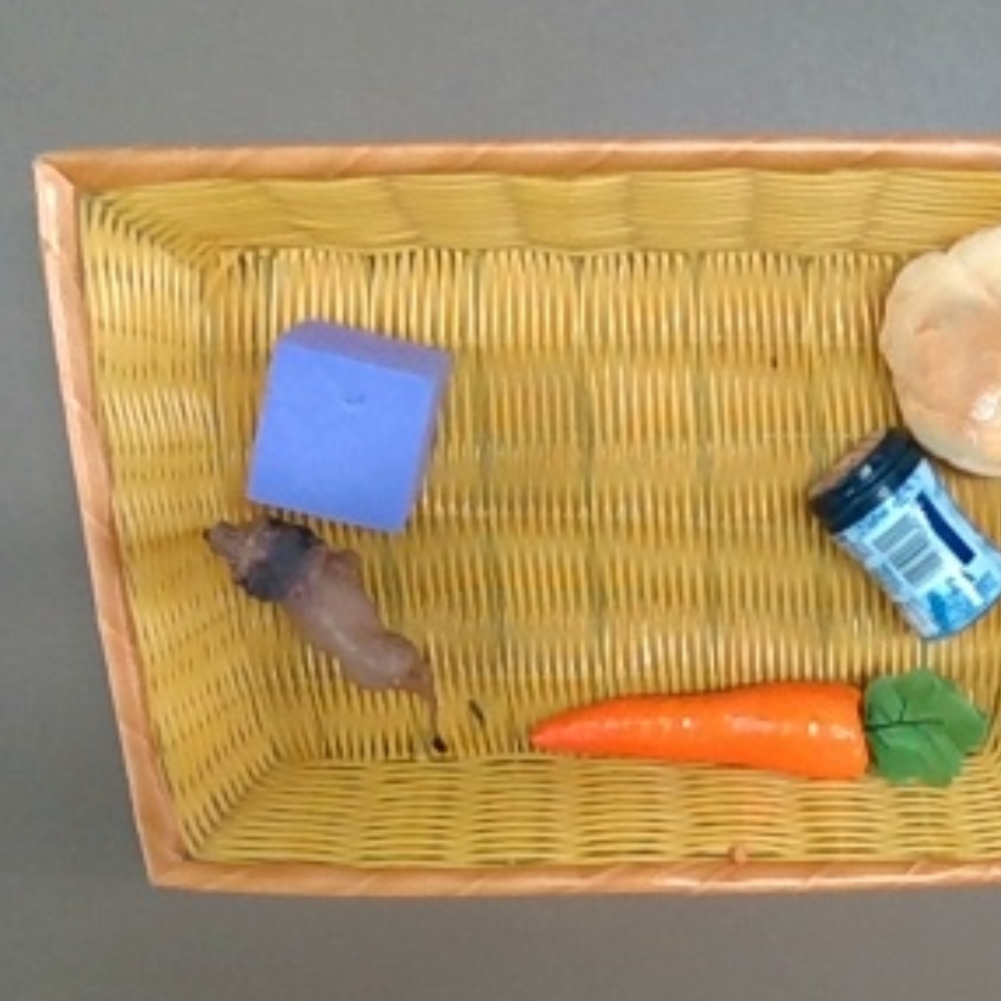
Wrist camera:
Input: Starting from the middle of the photo, should the arm slide right or left to touch the brown basket near [652, 309]?
Output: Right.
Input: If someone wrote a minus sign in front of their answer for the length of the purple block near [351, 404] minus the length of the brown basket near [652, 309], did they err?
Output: No.
Input: With a single light equally far from each, which of the purple block near [351, 404] or the brown basket near [652, 309] would shade a bigger patch of the surface behind it?
Output: The brown basket.
